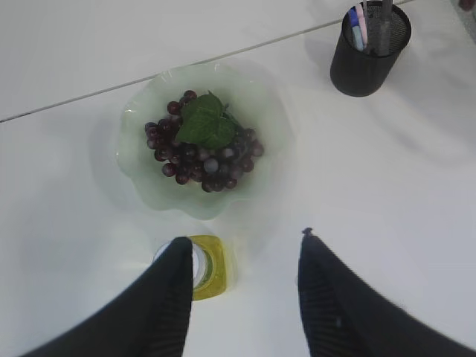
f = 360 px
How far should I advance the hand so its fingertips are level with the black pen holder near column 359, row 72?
15.6in
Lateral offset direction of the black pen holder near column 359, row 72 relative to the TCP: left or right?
right
